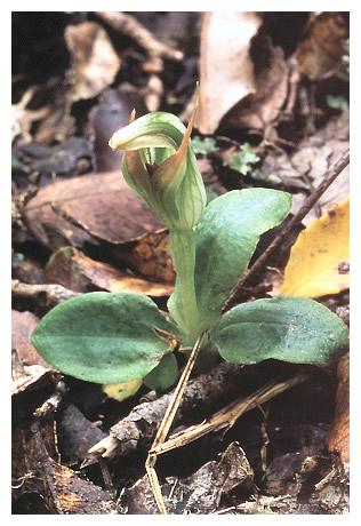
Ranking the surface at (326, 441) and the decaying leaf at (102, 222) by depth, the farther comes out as the decaying leaf at (102, 222).
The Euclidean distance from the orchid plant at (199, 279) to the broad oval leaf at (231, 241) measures 1.1 cm.
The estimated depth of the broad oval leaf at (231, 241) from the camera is 17.8 cm.
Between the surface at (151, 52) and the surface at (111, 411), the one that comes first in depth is the surface at (111, 411).
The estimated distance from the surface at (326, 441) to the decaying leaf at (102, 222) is 7.6 cm.
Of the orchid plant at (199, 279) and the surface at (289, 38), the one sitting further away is the surface at (289, 38).
